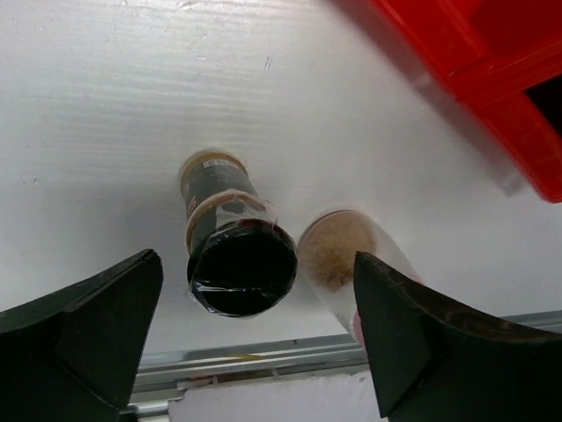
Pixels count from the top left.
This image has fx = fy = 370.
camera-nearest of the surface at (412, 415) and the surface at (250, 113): the surface at (412, 415)
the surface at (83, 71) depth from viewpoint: 18.3 centimeters
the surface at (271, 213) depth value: 14.5 centimeters
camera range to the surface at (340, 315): 21.6 centimeters
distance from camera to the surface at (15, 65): 17.5 centimeters
